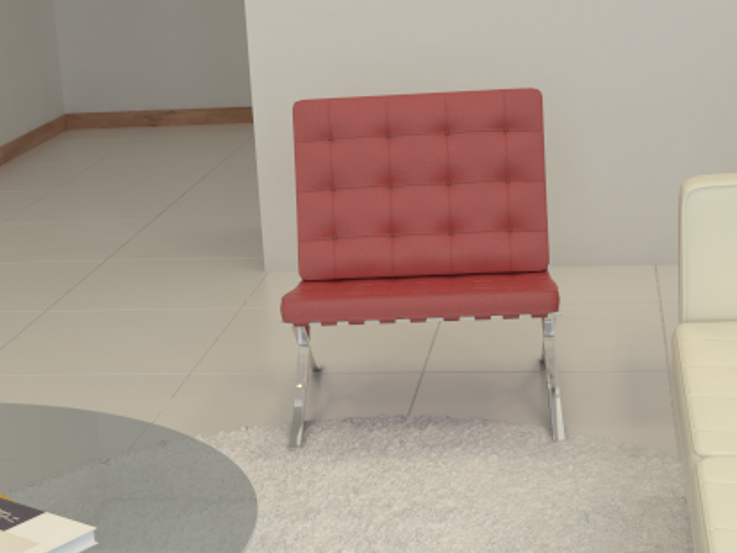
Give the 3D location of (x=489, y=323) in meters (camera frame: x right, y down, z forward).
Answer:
(0.38, 0.15, 5.03)

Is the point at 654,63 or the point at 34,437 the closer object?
the point at 34,437

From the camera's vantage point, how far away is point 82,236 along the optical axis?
6.58 meters

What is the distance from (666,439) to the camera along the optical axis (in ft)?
13.1

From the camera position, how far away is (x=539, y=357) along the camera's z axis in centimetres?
459

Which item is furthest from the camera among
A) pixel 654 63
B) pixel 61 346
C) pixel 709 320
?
pixel 654 63

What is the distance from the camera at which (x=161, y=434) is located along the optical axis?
304 cm

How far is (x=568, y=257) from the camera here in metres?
5.65

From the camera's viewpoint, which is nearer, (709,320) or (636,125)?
(709,320)

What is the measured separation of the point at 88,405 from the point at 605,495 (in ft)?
5.18

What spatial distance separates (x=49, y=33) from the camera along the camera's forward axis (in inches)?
359

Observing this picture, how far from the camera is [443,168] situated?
437 centimetres

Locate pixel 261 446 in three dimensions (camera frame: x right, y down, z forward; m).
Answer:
(-0.28, 0.44, 4.07)

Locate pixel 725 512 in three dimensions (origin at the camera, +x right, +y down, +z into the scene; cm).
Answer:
(55, 37, 247)

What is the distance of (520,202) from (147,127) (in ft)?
17.3

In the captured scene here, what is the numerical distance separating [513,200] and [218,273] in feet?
5.85

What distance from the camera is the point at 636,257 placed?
5620 millimetres

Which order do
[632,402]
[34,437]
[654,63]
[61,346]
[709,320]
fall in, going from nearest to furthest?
[34,437] < [709,320] < [632,402] < [61,346] < [654,63]

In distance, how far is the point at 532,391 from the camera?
4.39m

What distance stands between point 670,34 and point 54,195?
3285 mm

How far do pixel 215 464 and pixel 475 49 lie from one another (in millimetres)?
2937

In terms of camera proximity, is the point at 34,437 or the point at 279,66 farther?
the point at 279,66

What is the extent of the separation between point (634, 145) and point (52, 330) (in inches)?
82.4
